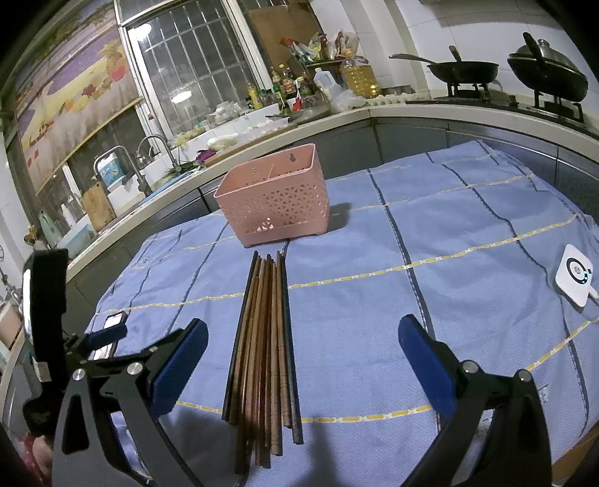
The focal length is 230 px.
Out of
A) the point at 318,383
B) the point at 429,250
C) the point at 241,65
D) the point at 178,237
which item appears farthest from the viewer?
the point at 241,65

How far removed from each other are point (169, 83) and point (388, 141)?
1374mm

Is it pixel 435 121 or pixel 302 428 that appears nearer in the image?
pixel 302 428

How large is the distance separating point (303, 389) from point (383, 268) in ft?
0.522

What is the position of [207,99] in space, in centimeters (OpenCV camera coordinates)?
(-60.8, -101.0, 114.8)

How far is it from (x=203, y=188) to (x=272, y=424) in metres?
0.761

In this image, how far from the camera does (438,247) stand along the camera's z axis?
0.801ft

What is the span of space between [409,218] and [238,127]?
116.8cm

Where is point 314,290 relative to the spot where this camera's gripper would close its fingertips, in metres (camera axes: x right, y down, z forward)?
(0.015, 0.005, 0.138)

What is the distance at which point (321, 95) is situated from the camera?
1017 mm

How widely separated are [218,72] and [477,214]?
1631 millimetres

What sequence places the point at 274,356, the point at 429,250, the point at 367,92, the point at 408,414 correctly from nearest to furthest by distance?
1. the point at 408,414
2. the point at 274,356
3. the point at 429,250
4. the point at 367,92

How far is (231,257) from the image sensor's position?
380 mm

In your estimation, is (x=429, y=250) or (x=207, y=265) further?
(x=207, y=265)

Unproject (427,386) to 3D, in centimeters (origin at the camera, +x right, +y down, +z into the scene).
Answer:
(5.3, 5.4, 7.4)

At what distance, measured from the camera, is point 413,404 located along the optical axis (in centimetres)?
13.7

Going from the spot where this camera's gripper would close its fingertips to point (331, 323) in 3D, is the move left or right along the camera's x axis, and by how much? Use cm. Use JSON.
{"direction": "right", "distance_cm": 3.0}

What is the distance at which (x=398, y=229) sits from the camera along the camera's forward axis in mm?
295

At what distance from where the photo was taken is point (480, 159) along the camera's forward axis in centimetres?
37.3

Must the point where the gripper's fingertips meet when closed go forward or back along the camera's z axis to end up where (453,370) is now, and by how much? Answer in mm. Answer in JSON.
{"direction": "back", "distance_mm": 67}

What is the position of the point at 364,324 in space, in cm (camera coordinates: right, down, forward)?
(6.2, 6.7, 21.2)

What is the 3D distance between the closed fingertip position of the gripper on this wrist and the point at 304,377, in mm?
96

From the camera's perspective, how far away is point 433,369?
0.234 ft

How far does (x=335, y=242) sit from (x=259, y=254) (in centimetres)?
12.1

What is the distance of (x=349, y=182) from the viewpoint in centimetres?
47.6

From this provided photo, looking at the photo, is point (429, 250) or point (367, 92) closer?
point (429, 250)

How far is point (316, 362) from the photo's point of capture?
198 mm
